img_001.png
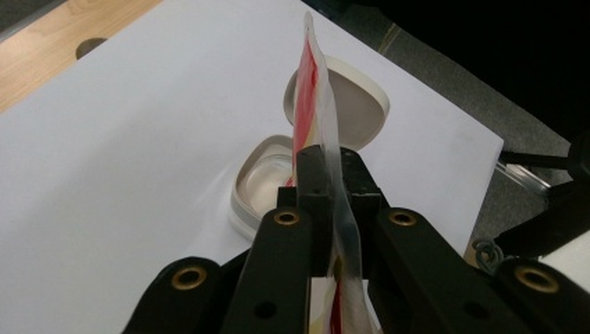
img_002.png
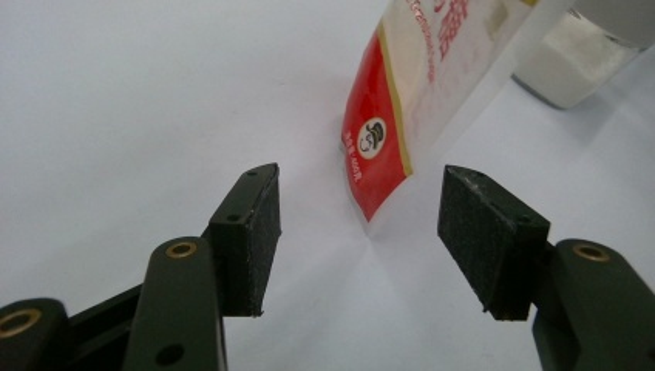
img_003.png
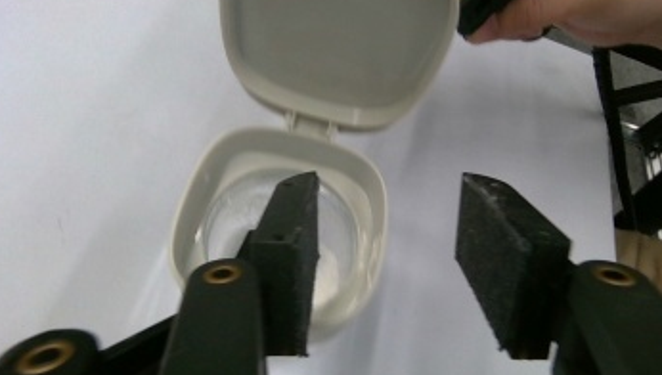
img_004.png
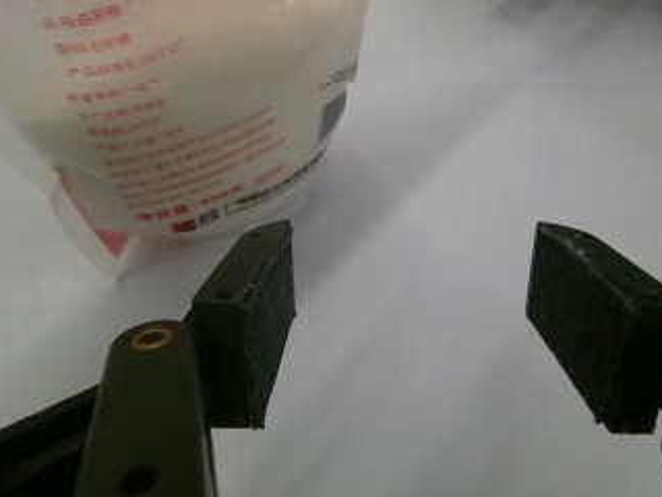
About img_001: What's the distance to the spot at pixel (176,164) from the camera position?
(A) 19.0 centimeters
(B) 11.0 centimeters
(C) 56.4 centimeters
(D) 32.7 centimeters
D
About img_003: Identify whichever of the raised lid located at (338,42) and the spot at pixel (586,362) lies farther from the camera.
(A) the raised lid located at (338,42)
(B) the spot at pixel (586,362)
A
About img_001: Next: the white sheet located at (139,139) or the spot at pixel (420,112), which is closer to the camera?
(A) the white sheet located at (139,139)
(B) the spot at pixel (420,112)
A
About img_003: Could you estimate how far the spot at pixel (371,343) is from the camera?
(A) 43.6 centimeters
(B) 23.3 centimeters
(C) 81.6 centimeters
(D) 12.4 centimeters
B
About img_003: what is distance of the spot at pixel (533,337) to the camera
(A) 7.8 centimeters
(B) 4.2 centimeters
A
